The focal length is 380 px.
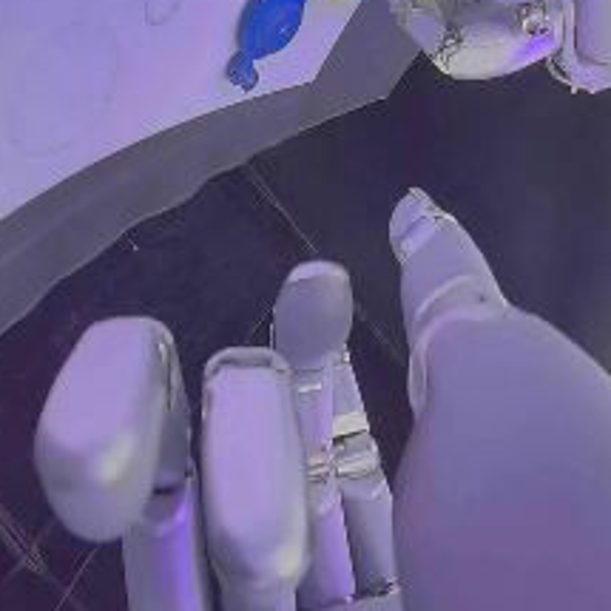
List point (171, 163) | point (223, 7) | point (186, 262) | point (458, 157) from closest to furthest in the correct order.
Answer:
1. point (223, 7)
2. point (171, 163)
3. point (186, 262)
4. point (458, 157)

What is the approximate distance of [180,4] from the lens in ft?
0.662

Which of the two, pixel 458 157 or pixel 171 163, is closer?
pixel 171 163

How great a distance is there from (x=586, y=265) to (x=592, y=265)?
0.021 meters

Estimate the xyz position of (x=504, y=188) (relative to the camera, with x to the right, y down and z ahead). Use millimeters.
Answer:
(549, -283, 977)

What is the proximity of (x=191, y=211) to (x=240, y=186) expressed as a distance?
136mm

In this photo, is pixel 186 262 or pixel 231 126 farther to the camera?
pixel 186 262

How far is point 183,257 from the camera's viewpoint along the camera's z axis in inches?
29.98

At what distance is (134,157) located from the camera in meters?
0.292

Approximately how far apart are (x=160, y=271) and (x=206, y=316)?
0.366ft

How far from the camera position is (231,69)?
283 mm

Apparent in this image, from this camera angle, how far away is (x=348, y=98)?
614mm

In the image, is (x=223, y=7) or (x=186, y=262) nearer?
(x=223, y=7)

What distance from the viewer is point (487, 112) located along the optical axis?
92.8 cm

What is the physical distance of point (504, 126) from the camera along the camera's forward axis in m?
0.928

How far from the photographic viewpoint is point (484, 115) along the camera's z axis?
0.930m

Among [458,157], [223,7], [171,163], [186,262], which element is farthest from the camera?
[458,157]

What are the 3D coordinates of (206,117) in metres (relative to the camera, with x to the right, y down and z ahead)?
(-0.094, -0.133, 0.337)

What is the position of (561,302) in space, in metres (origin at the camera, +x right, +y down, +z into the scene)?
(0.802, -0.026, 1.032)

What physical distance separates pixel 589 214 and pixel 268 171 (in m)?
0.942

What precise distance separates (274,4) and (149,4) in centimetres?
9.7

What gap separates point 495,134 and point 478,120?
0.194 feet

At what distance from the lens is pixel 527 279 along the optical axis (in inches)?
40.81
